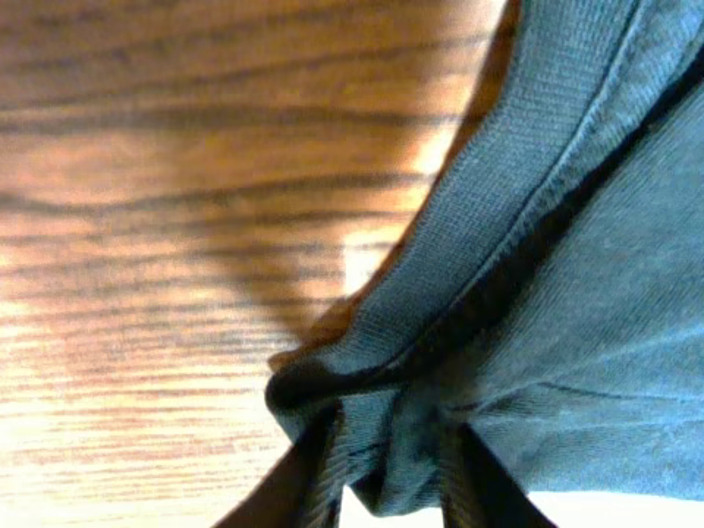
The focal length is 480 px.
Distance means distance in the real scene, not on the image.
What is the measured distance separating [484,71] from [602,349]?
5.2 centimetres

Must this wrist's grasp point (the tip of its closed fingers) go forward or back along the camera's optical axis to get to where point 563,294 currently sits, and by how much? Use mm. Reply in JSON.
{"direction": "back", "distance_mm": 19}

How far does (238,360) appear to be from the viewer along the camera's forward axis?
96mm

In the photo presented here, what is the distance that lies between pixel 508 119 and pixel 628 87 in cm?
1.6

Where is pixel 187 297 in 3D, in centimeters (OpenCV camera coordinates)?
(-2.9, 0.6, 8.7)

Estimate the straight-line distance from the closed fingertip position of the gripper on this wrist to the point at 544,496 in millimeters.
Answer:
53

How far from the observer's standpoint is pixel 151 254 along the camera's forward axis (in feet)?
0.269

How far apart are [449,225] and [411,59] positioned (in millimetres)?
25

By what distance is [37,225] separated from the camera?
0.261 ft

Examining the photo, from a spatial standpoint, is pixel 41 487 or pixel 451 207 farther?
pixel 41 487

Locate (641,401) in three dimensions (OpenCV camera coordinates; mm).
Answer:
(58, 27, 90)

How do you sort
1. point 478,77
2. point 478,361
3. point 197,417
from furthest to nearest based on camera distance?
point 197,417 → point 478,361 → point 478,77

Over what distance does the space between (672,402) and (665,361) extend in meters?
0.012

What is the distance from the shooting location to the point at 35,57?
0.064m

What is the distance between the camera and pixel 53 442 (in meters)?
0.114

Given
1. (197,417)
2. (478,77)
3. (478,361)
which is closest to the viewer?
(478,77)

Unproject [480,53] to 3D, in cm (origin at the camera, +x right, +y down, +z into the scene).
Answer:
(1.7, -2.8, 6.1)

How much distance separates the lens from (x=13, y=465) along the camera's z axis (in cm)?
12.0

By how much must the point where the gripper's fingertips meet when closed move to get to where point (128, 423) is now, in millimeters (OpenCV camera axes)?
(-57, 1, 14)

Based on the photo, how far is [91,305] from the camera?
0.089 meters

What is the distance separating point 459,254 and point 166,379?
65 mm

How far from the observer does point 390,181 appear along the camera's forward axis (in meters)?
0.072

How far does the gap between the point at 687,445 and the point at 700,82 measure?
8.3cm

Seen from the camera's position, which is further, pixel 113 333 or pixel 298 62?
pixel 113 333

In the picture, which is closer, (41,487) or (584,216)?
(584,216)

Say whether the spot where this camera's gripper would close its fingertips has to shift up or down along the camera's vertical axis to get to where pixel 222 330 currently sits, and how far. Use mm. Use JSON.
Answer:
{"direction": "up", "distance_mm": 21}

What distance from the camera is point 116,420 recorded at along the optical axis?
0.356ft
